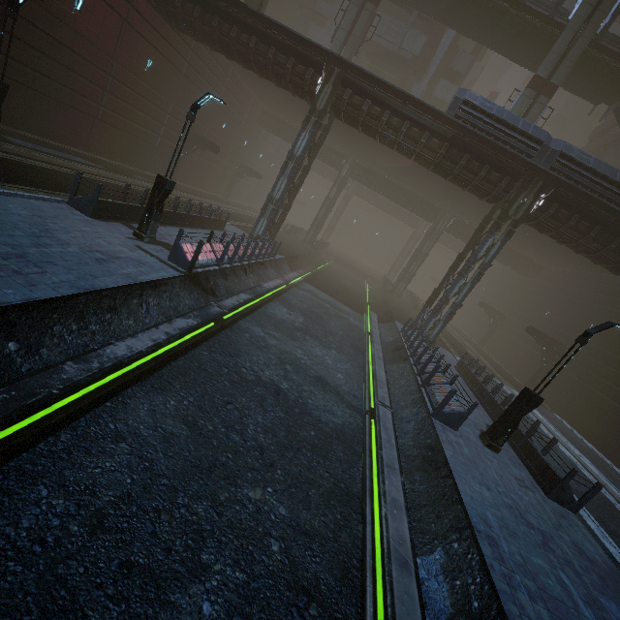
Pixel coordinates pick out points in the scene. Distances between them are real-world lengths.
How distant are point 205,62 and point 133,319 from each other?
28.2m

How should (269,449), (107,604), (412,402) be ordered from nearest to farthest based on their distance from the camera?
(107,604)
(269,449)
(412,402)

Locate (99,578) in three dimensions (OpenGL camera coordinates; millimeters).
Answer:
(-2621, -3343, -3855)

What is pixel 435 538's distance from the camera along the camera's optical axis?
681cm

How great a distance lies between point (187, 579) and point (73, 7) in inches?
1010

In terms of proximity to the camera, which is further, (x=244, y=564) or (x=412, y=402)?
(x=412, y=402)

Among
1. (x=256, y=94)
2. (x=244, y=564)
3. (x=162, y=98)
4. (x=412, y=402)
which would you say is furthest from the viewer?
(x=256, y=94)

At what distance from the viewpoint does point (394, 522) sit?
614 centimetres

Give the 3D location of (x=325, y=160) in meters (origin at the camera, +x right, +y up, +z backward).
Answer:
(1.88, 18.78, -38.91)

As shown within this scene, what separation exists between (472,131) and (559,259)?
858 inches

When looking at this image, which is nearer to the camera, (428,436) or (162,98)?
(428,436)

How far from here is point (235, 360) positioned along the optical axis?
980cm

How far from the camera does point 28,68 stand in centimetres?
1614

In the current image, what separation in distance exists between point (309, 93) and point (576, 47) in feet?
74.8

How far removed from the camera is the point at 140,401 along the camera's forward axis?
6.55m

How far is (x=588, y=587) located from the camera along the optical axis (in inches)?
270

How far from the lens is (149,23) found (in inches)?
803

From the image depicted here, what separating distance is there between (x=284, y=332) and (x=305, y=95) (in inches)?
630

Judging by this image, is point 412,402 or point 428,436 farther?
point 412,402

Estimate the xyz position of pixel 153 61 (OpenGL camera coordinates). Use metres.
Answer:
(-11.16, 17.72, -22.11)

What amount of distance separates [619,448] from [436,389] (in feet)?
53.5

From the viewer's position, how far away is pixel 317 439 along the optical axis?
841cm

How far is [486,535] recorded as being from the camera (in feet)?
21.9
